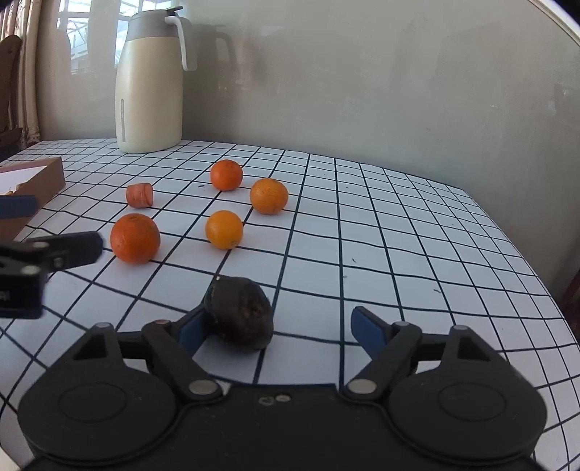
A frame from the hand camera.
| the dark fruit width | 29 mm |
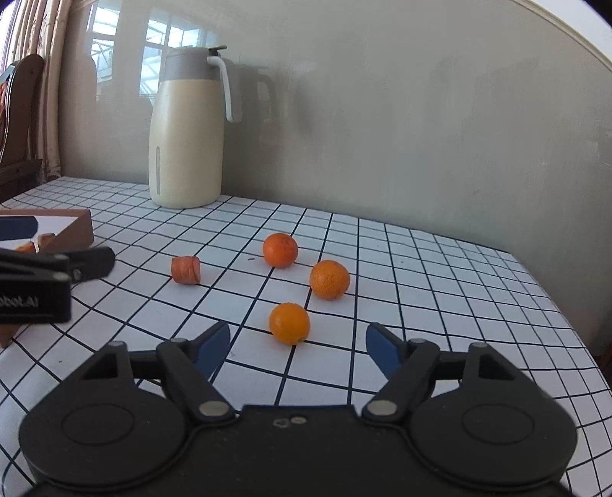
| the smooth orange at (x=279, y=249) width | 39 mm |
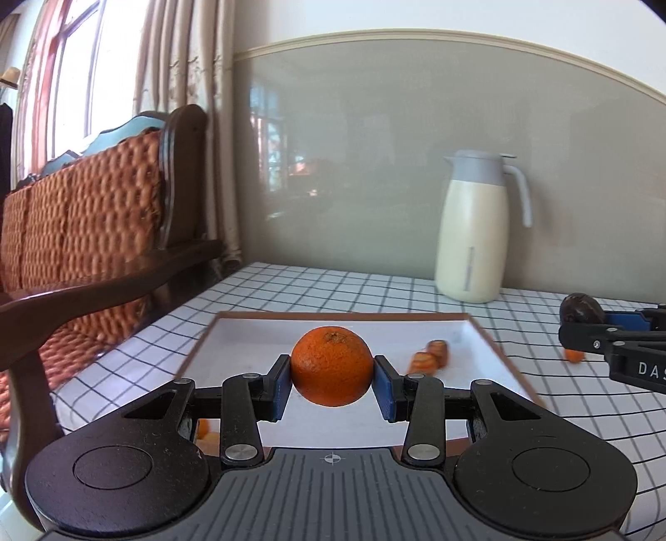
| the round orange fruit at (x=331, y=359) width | 36 mm |
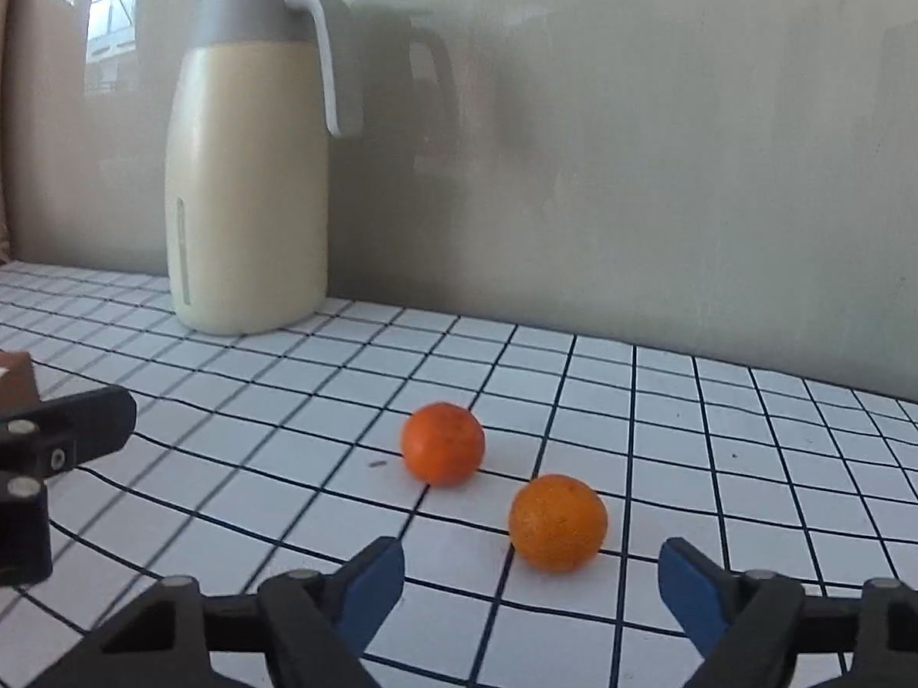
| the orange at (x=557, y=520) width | 39 mm |
